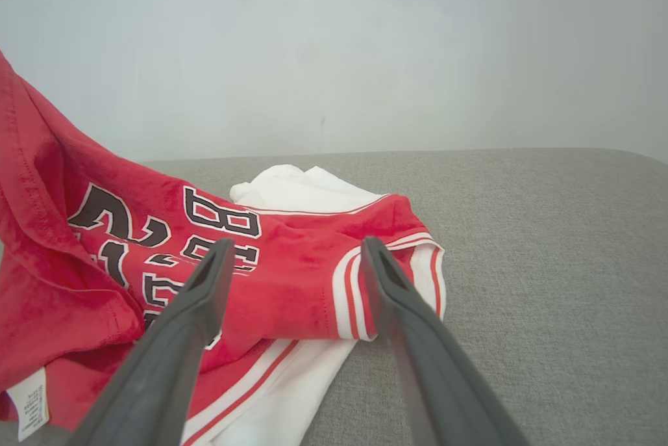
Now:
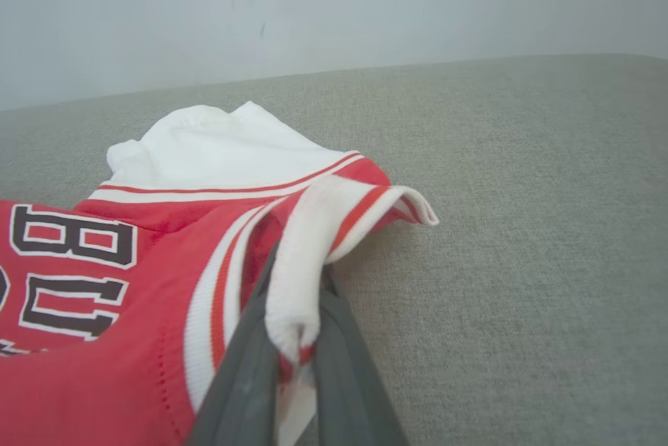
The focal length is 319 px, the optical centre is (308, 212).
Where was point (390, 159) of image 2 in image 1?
[413, 204]
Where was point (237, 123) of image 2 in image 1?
[310, 178]
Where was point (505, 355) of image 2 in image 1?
[474, 302]
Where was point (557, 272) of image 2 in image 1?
[513, 266]
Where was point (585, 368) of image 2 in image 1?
[523, 312]
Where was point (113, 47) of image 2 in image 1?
[213, 126]
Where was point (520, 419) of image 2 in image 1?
[481, 330]
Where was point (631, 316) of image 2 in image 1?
[557, 290]
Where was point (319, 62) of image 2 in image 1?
[363, 145]
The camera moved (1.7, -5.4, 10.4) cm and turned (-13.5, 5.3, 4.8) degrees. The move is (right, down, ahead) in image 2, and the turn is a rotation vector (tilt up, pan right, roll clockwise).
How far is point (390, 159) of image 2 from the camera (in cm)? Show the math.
Match in image 1: (413, 204)
Lens distortion: small
Corrected for the turn = (413, 204) rotated by (13.5, -5.3, -4.8) degrees = (380, 120)
Disparity in y = 120 - 159 = -39 px
Pixels from centre = 120 - 212 = -92 px
Depth = (focal length * move down - pixels from centre * move ahead) / disparity = (319 * (-5.4) - (-92) * 10.4) / (-39) = (-1722.6 - (-956.8)) / (-39) = -765.8 / (-39) = 19.6 cm
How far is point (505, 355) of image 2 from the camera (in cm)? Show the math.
Match in image 1: (474, 302)
Lens distortion: small
Corrected for the turn = (474, 302) rotated by (13.5, -5.3, -4.8) degrees = (437, 211)
Disparity in y = 211 - 355 = -144 px
Pixels from centre = 211 - 212 = -1 px
Depth = (focal length * move down - pixels from centre * move ahead) / disparity = (319 * (-5.4) - (-1) * 10.4) / (-144) = (-1722.6 - (-10.4)) / (-144) = -1712.2 / (-144) = 11.9 cm
